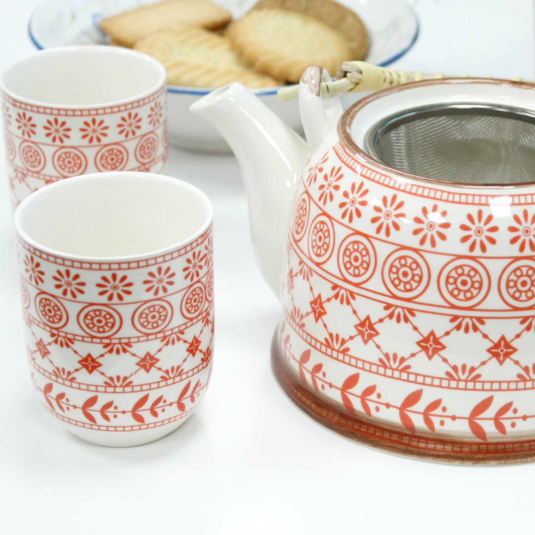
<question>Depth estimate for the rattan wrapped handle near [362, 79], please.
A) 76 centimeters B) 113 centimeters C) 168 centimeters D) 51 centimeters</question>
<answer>D</answer>
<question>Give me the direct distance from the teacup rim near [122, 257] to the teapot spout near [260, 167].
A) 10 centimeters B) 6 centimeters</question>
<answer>A</answer>
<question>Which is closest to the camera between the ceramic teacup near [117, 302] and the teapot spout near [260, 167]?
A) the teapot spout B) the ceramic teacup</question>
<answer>B</answer>
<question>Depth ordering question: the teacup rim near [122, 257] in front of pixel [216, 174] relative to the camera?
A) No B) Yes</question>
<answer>B</answer>
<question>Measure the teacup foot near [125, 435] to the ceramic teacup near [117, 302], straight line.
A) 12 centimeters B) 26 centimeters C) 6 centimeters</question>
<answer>C</answer>
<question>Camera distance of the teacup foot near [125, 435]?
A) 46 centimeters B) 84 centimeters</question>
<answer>A</answer>
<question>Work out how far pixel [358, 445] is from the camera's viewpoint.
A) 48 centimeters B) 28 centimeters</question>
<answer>A</answer>
